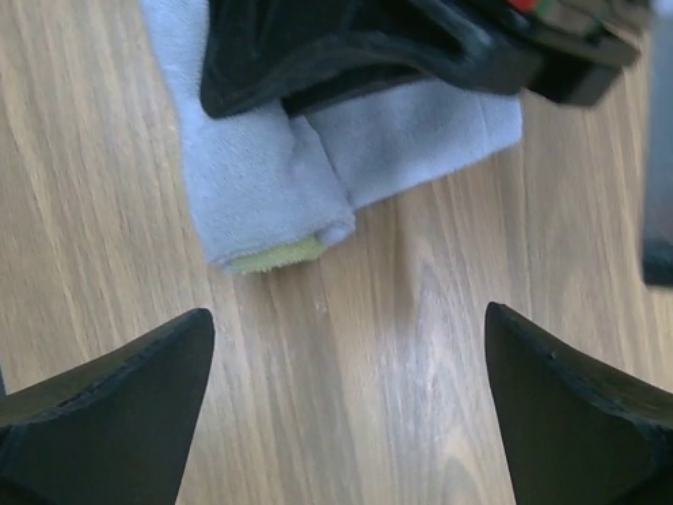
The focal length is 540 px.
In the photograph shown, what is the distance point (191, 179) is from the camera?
18.3 cm

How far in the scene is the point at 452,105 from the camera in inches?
8.58

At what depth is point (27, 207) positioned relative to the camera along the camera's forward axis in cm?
22.4

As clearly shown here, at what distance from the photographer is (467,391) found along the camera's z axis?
0.772 feet

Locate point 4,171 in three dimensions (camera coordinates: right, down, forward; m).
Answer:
(-0.134, -0.033, 0.222)

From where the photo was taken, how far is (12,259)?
8.88 inches

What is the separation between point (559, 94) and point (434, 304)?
12.7cm

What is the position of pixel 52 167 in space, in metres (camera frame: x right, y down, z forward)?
(-0.115, -0.034, 0.222)

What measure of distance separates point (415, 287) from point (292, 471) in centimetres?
9.8

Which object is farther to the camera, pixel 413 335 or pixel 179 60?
pixel 413 335

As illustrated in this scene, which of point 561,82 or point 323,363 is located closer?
point 561,82

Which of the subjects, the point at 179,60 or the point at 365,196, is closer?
the point at 179,60

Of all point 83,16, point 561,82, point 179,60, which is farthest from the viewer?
point 83,16

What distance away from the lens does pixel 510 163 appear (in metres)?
0.225

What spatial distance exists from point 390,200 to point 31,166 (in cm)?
14.6

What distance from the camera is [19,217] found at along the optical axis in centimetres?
22.4

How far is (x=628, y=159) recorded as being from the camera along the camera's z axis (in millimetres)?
226

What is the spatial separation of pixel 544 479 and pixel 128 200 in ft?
0.616

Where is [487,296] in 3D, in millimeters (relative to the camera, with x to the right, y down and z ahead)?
(66, 19, 231)

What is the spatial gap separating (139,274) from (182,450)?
0.116 m

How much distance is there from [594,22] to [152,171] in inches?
6.91

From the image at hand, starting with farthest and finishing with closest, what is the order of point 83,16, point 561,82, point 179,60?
point 83,16, point 179,60, point 561,82

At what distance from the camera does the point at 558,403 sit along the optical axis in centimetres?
9.2
